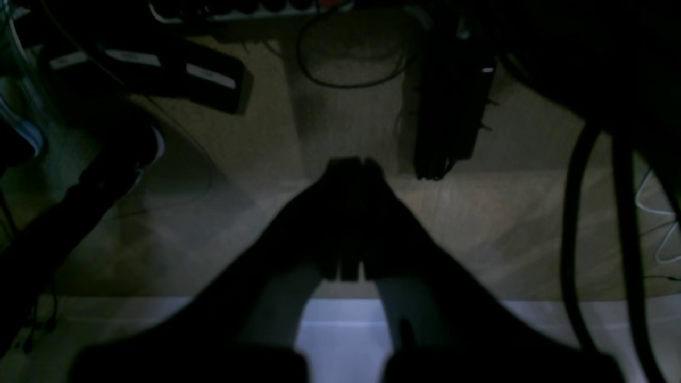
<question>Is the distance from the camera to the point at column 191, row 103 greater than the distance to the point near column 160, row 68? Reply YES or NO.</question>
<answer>YES</answer>
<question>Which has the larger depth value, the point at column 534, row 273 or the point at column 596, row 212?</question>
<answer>The point at column 534, row 273</answer>
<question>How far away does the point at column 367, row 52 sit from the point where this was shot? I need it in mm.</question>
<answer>539 mm</answer>
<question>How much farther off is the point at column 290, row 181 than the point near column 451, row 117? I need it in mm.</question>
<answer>198 mm</answer>
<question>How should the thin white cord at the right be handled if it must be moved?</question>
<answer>It should be lifted gently without pulling it taut, so that it does not snag or strain its connection.</answer>
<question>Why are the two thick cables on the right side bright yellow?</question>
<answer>They are dark, not bright yellow.</answer>
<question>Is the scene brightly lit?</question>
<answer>No, the scene is very dim.</answer>
